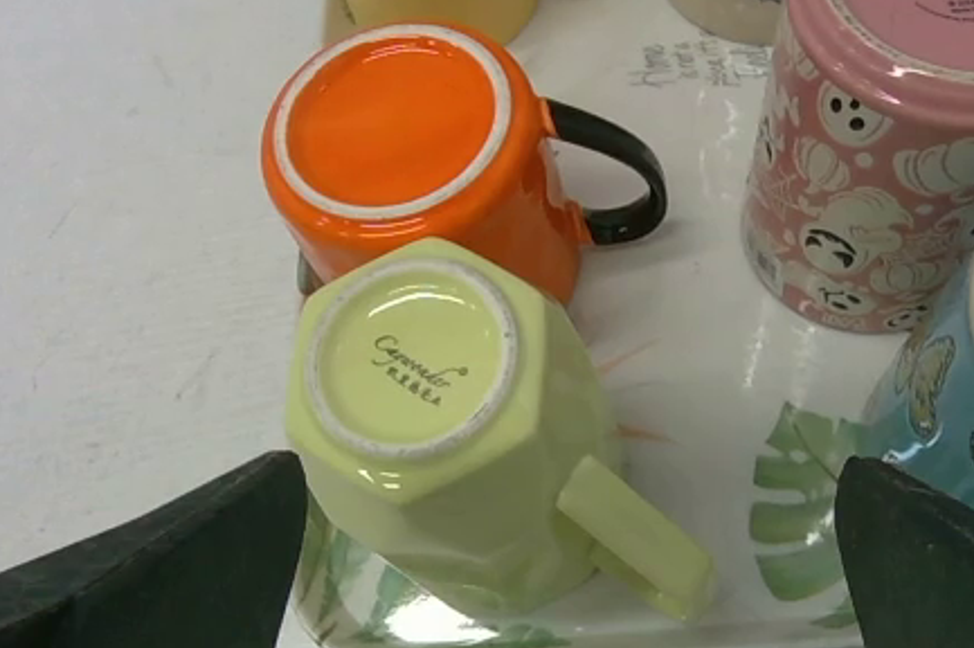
1. In the direction the gripper is pointing, would moving 97 millimeters take the fingertips beyond the orange mug?
a) Yes
b) No
b
2. Moving left or right — which one takes the gripper toward the orange mug?
a) left
b) right
a
